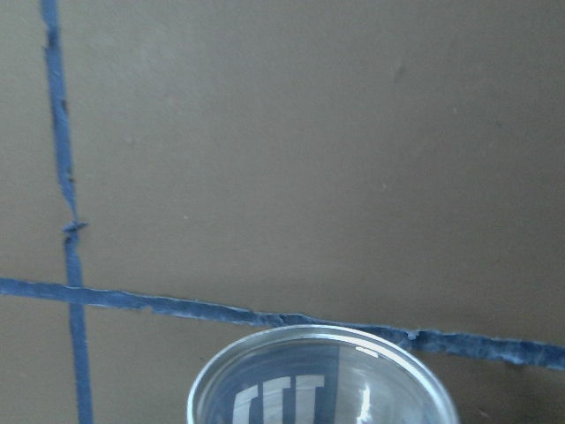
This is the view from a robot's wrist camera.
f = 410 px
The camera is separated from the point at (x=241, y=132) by 18.4 centimeters.
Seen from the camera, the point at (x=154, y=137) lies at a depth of 19.6 centimeters.
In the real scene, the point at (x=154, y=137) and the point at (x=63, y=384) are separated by 15.4 centimeters, point to point.
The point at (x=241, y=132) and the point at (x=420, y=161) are 7.8 centimeters apart.
